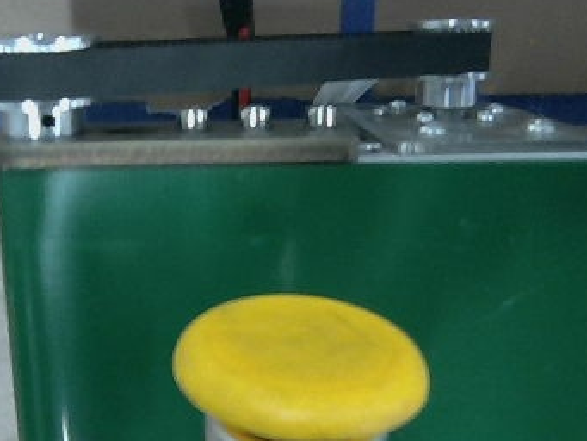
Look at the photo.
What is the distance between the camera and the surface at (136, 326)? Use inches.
7.0 inches

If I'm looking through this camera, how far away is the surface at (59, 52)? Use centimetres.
16.1 centimetres

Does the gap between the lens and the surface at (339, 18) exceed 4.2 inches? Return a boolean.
True

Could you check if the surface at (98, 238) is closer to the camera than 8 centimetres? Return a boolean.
False

